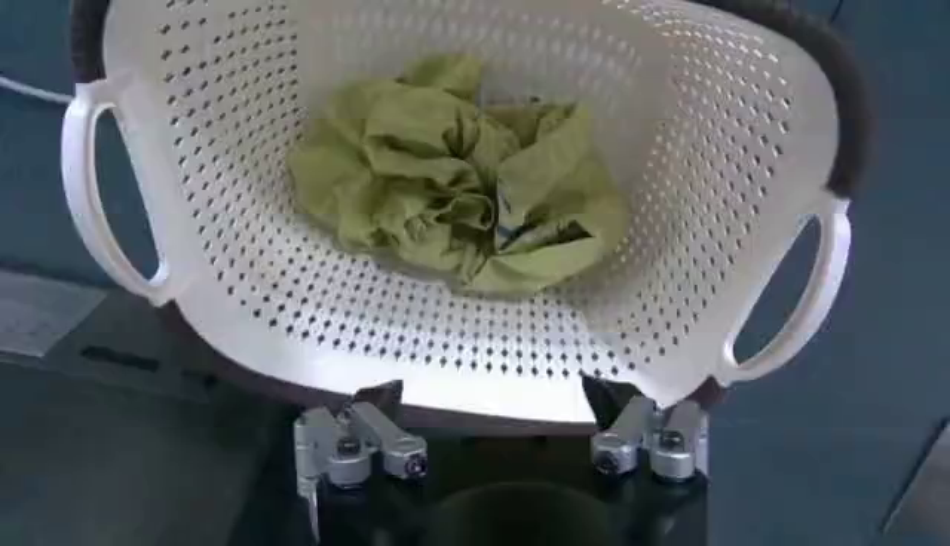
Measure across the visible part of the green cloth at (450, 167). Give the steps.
Actual span ≈ 32.4 cm
Opposite edges: (316, 121), (625, 227)
Span in pixels = √((625 - 316)² + (227 - 121)²) = 327 px
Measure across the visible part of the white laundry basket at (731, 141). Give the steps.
Actual span ≈ 41.7 cm
Opposite edges: (71, 210), (845, 210)
Span in pixels = 845 - 71 = 774 px
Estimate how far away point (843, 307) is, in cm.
60.9
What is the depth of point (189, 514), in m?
0.522
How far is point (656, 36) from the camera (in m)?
0.431
